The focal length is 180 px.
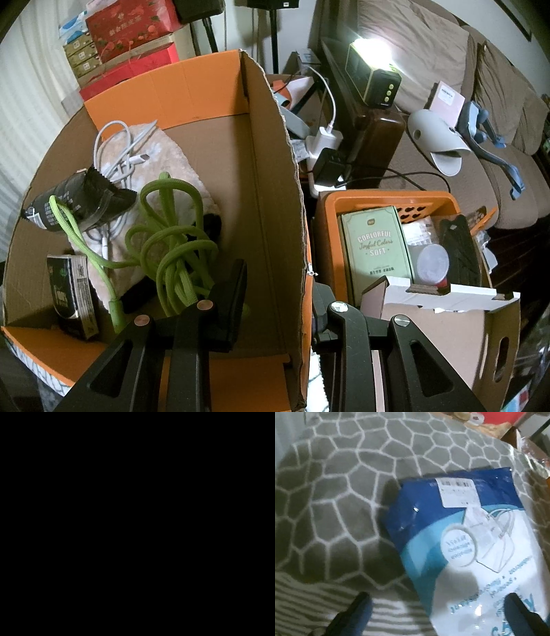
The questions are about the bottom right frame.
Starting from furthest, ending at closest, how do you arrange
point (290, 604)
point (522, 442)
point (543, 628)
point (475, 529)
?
1. point (522, 442)
2. point (475, 529)
3. point (290, 604)
4. point (543, 628)

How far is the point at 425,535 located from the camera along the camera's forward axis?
0.404 ft

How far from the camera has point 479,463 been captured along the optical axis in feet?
0.65

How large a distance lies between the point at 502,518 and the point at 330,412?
0.781 feet

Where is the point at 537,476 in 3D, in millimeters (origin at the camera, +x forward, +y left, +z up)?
(230, -195, 83)

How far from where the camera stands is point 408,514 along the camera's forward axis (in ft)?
0.41

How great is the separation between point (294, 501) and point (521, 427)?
1.14 meters

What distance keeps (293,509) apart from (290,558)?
1.60 inches

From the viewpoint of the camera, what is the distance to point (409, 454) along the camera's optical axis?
0.574 ft

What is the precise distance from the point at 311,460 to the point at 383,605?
14.6 centimetres

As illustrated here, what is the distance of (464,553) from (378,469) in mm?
105

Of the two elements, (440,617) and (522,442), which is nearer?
(440,617)

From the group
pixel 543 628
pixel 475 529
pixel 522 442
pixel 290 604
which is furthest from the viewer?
pixel 522 442

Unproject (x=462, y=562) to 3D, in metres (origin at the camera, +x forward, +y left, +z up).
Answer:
(0.125, -0.036, -0.028)

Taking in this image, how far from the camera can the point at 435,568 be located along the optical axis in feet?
0.38

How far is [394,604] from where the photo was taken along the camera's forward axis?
11.6cm

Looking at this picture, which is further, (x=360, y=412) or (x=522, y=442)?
(x=522, y=442)

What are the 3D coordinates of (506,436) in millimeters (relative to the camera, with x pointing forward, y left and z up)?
(578, -353, 359)

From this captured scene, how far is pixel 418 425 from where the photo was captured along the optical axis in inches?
7.76

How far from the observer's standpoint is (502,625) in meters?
0.12

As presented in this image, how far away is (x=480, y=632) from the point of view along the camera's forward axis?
0.359 ft

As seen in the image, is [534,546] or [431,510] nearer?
[431,510]

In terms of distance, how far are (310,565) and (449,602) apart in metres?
0.10
